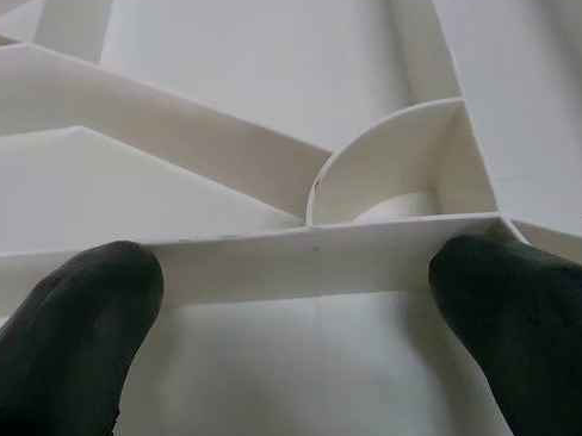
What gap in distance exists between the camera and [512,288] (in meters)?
0.077

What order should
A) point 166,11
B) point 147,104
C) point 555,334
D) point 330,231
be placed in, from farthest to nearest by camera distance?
point 166,11 > point 147,104 > point 330,231 > point 555,334

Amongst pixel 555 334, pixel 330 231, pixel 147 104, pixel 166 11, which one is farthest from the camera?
pixel 166 11

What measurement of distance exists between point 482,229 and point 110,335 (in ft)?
0.229

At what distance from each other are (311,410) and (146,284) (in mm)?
44

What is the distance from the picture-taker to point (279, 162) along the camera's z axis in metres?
0.118

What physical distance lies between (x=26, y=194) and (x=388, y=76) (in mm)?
113

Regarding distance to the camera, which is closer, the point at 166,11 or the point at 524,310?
the point at 524,310

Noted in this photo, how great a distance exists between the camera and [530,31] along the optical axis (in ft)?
0.511

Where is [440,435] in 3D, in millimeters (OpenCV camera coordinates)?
(29, 43, 96)

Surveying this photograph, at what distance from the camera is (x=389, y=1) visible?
16.3 centimetres

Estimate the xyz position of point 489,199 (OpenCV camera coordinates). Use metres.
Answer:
(0.041, -0.004, 0.104)

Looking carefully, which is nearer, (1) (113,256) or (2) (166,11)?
(1) (113,256)

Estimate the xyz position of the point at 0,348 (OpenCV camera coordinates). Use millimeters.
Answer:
(-37, 16, 58)

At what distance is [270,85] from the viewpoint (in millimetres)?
151

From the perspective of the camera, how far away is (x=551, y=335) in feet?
0.223

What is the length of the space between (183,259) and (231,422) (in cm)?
3.6

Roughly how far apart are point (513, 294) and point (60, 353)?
0.066 metres

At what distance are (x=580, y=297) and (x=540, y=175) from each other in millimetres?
67

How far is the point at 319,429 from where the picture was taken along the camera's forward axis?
0.099 m

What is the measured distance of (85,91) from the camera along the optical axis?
136mm

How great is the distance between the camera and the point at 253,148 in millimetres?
120

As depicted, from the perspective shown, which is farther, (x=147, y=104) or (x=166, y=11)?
(x=166, y=11)
